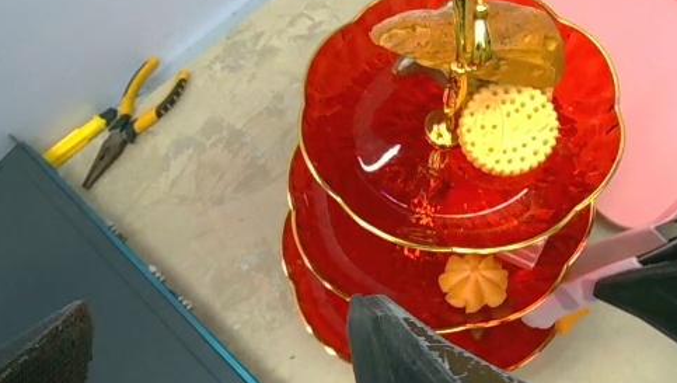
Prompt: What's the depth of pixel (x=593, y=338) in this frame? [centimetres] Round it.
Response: 50 cm.

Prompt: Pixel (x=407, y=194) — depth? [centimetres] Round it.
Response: 31 cm.

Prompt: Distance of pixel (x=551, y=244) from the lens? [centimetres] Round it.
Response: 40 cm.

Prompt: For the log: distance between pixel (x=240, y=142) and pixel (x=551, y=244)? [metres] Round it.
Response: 0.32 m.

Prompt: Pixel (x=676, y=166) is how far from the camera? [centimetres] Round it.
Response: 54 cm.

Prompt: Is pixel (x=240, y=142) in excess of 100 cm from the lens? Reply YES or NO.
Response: NO.

